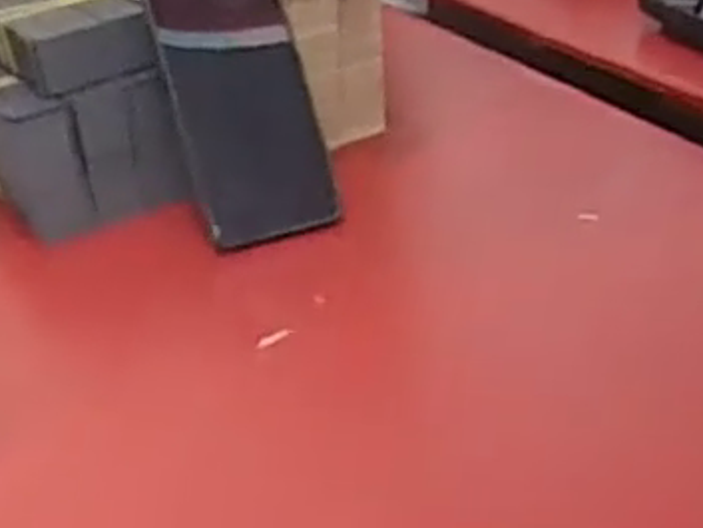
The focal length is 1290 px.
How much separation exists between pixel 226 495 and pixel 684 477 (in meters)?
0.209

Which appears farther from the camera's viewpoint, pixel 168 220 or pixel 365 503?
pixel 168 220

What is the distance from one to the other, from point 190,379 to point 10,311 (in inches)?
4.43

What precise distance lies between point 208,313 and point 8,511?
185mm

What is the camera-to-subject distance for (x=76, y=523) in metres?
0.552

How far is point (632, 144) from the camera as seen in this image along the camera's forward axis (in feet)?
2.817

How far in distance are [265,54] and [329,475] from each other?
0.769 feet

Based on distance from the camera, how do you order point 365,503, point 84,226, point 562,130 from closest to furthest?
point 365,503, point 84,226, point 562,130

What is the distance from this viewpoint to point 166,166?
74.4cm

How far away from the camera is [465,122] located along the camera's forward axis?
36.99 inches

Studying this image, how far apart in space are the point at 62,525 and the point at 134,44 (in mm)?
296

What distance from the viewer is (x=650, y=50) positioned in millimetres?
878

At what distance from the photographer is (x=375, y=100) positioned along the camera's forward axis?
800 millimetres

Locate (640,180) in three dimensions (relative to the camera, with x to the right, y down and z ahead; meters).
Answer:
(0.189, -0.054, 0.841)

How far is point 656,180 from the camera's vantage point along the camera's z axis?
0.835 metres

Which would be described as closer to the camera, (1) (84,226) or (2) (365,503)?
(2) (365,503)

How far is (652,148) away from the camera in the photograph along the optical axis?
84.9 cm

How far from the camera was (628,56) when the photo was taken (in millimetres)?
887

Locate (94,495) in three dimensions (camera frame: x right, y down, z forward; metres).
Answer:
(-0.116, 0.105, 0.582)

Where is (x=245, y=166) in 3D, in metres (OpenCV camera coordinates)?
(-0.057, -0.053, 0.704)

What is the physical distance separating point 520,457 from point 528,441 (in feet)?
0.045

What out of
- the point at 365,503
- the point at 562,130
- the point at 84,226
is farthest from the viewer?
the point at 562,130
